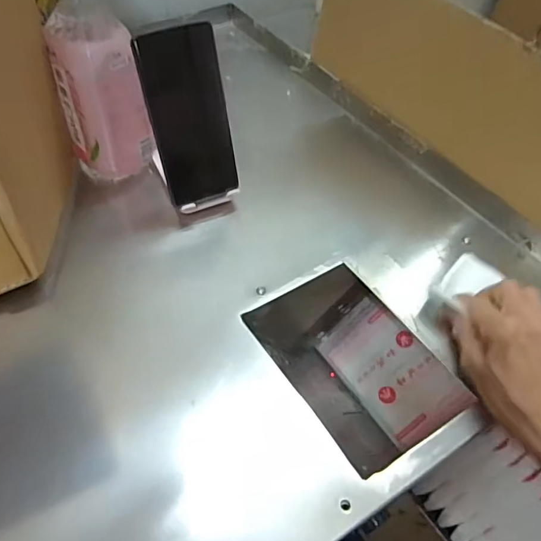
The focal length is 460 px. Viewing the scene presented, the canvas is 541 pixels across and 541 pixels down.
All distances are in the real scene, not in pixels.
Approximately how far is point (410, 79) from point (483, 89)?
0.291 ft

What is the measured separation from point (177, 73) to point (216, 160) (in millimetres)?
89

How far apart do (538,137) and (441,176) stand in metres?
0.12

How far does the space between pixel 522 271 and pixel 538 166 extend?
0.11 metres

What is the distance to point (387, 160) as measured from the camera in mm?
604

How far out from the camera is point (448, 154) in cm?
53.2

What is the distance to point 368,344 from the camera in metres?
0.55

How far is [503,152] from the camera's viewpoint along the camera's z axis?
0.48m

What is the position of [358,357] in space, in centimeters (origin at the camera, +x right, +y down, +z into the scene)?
(10.4, 10.5, 54.9)

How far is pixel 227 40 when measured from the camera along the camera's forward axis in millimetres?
743

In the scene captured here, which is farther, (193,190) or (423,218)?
(423,218)

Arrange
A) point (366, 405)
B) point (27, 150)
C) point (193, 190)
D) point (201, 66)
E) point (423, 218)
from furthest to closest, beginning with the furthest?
point (423, 218), point (366, 405), point (193, 190), point (201, 66), point (27, 150)

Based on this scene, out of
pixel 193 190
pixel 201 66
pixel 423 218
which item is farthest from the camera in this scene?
pixel 423 218

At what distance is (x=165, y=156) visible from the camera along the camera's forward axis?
45.8 cm

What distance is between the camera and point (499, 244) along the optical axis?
1.712ft

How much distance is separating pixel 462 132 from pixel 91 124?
39.0cm

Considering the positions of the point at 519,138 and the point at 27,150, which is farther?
the point at 519,138

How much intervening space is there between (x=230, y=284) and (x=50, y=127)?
32.9 cm

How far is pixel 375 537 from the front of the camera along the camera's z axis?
92.1 cm

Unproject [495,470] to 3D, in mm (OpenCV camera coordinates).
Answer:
(200, 180, 414)

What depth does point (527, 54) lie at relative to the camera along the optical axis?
1.411 feet

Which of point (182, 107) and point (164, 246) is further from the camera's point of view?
point (164, 246)

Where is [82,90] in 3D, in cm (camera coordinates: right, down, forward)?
(-18.1, -17.1, 43.6)
